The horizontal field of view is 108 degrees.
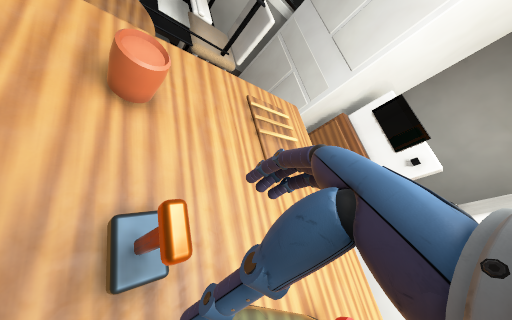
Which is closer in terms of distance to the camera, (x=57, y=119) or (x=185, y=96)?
(x=57, y=119)

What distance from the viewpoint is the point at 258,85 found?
1.97m

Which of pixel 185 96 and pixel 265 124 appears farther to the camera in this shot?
pixel 265 124

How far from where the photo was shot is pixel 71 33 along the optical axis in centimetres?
35.3

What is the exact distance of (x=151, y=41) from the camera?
34.6 cm

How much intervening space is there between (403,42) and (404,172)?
805 mm

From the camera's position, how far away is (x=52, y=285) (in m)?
0.21

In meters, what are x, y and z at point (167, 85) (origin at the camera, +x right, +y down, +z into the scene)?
(-0.214, -0.180, 0.455)

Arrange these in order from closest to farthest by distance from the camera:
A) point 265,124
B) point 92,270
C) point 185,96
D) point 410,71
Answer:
point 92,270 < point 185,96 < point 265,124 < point 410,71

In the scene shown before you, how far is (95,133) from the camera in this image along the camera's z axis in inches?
12.18

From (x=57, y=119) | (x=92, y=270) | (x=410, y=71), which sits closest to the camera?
(x=92, y=270)

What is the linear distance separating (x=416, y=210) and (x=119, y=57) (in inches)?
15.81

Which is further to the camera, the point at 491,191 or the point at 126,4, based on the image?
the point at 491,191

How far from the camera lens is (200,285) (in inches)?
12.48

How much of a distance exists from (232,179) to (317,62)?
1.44m

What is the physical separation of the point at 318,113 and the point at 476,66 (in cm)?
154.8

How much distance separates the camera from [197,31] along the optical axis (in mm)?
1263

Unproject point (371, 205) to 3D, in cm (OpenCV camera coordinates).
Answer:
(4.3, 1.7, 7.0)

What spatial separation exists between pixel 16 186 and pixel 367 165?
372 mm

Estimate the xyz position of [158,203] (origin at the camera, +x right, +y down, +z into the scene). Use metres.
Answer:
(-0.170, 0.076, 0.328)

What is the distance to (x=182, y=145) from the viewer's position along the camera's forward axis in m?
0.41

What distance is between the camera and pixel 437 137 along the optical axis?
6.153ft

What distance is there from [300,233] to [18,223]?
1.070 feet
